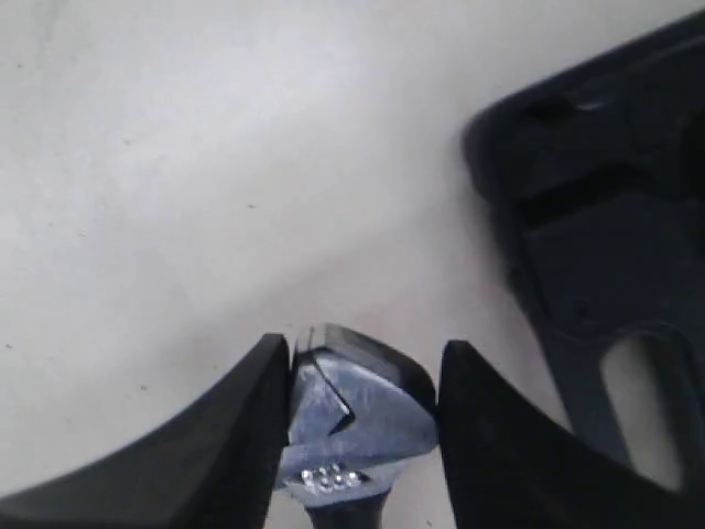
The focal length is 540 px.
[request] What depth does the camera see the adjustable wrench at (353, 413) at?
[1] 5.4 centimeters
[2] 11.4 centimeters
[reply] 2
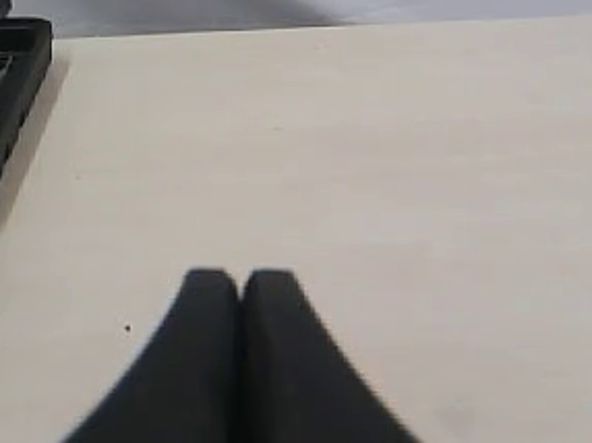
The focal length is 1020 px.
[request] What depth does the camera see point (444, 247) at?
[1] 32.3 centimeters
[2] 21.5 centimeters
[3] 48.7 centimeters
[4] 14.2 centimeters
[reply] 3
